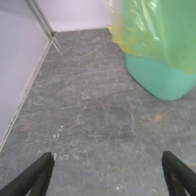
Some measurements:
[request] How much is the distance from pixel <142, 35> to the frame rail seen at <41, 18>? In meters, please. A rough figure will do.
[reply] That's roughly 0.52 m.
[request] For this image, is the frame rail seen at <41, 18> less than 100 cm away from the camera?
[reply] Yes
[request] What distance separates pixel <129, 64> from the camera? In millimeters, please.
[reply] Pixel <129, 64> sits about 298 mm away.
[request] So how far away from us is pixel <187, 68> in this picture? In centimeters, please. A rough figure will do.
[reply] It's 16 cm away.
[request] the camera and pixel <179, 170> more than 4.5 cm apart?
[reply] Yes
